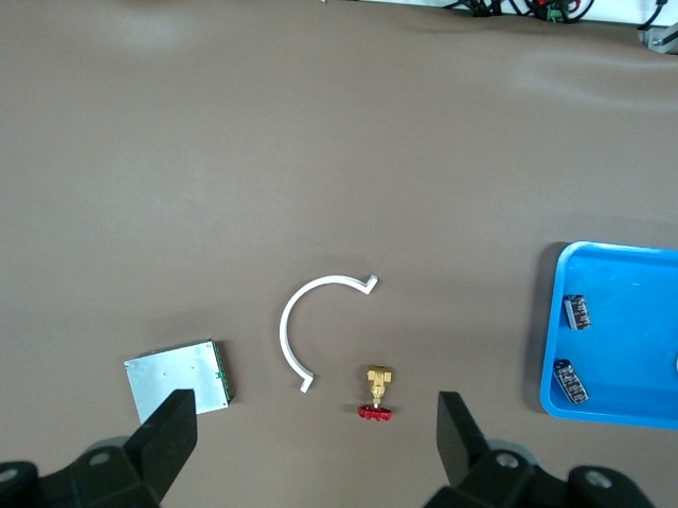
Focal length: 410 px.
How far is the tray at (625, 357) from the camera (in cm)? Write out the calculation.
Real span ≈ 25.9 cm
Edges: (607, 421), (625, 245)
Span in the image = √((625 − 607)² + (421 − 245)²) = 177 px
Distance from the camera = focal length × real span / span in the image = 410 × 25.9 / 177 = 60.0 cm
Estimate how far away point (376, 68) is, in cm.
60.0
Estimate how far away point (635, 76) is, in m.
0.605
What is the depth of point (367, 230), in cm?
61.2
